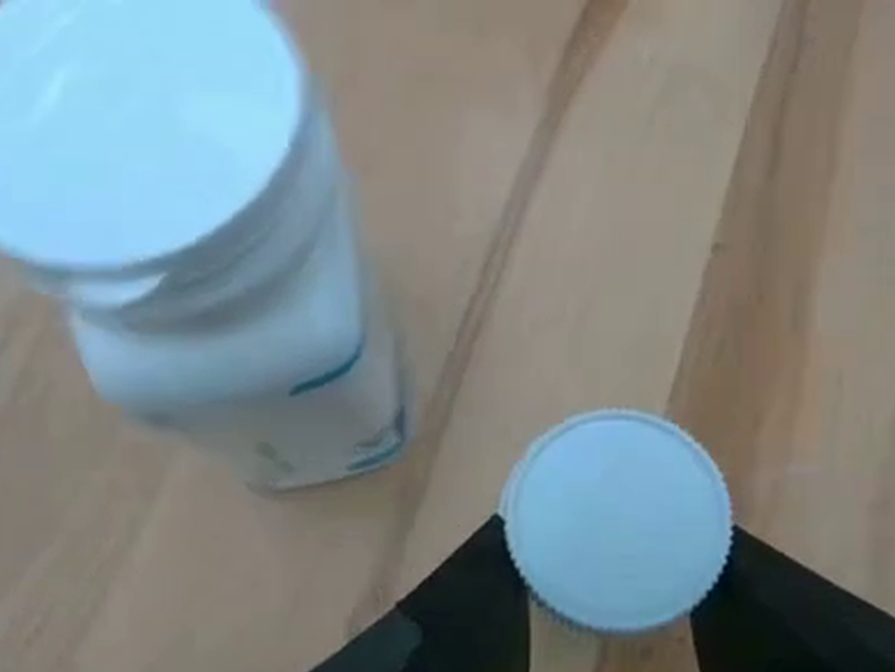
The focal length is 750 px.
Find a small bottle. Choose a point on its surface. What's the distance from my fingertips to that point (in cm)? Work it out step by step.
Where the fingertips would meet: pixel (601, 552), depth ≈ 11.0 cm
Small bottle: pixel (617, 523), depth ≈ 8.3 cm
Ahead = object depth - fingertip depth = 8.3 - 11.0 = -2.7 cm
Right of the fingertips ≈ -0.1 cm
Down from the fingertips ≈ -0.8 cm
Straight-line distance = √(ahead² + right² + down²) = √((-2.7)² + (-0.1)² + (-0.8)²) = 2.8 cm
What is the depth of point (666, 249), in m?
0.166
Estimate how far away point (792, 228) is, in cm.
16.8
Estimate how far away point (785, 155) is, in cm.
17.4
